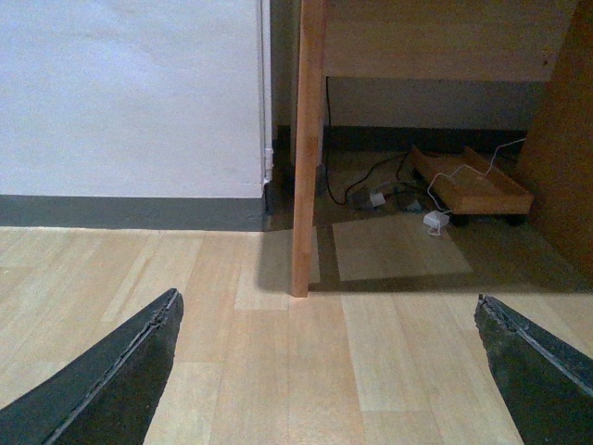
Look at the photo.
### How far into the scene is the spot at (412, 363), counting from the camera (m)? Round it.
It's roughly 0.70 m from the lens.

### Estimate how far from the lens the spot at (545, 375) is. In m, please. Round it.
Somewhere near 0.08 m.

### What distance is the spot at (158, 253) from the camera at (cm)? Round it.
Close to 98 cm.

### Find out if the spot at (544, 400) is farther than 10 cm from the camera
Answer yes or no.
no

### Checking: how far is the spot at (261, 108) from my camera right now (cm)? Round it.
Somewhere near 89 cm.

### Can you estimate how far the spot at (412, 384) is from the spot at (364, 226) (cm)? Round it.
About 56 cm.

